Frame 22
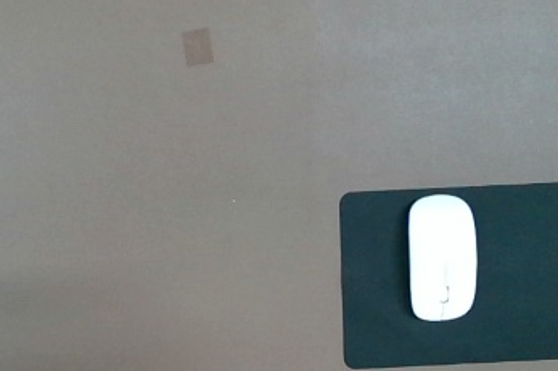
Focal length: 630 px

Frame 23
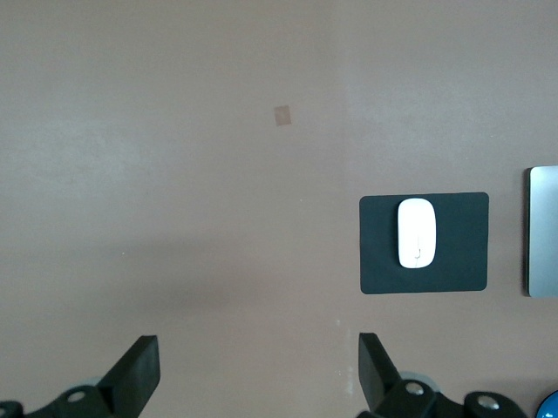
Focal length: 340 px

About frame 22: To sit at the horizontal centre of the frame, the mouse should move left.
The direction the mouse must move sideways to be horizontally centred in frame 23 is left.
